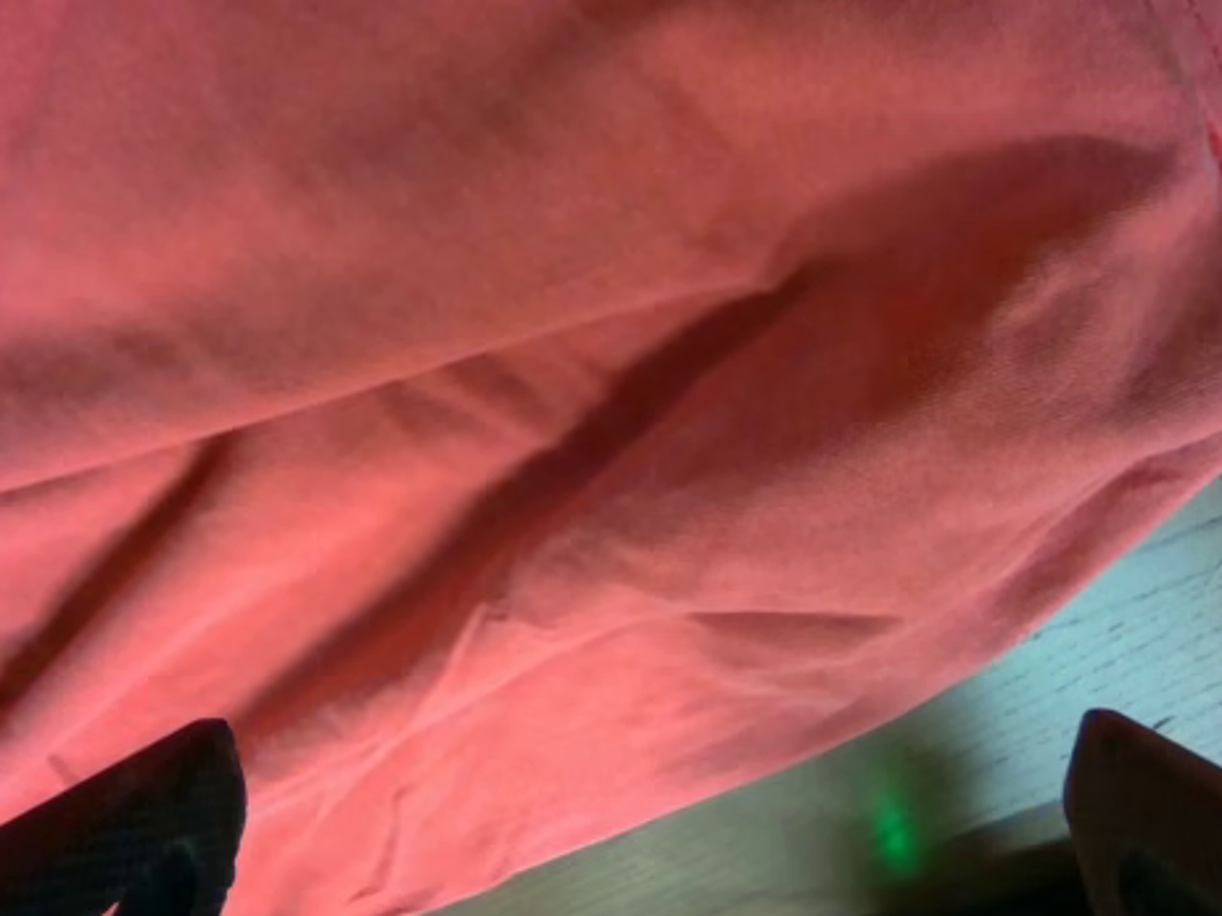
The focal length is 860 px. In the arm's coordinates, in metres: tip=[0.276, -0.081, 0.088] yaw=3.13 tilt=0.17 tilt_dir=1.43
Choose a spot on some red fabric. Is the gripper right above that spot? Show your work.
Red fabric: at (505, 392)
Where the gripper would land: (660, 363)
Error right in the image ~ -0.034 m
Error up in the image ~ -0.007 m
Image right, in the arm's axes = (cos(yaw), sin(yaw)) = (cos(3.13), sin(3.13)) = (-1.000, 0.012)
Image up, in the arm's axes = (-sin(yaw), cos(yaw)) = (-0.012, -1.000)
Move = error right * image right + error up * image up = -0.034 * (-1.000, 0.012) + (-0.007) * (-0.012, -1.000) = (0.034, 0.007) m
Target = tip + move = (0.276, -0.081) + (0.034, 0.007) = (0.310, -0.074) m
Distance to move = sqrt(0.034**2 + 0.007**2) = 0.035 m
Lined up (within 0.02 m)? 0.035 >= 0.02, so no
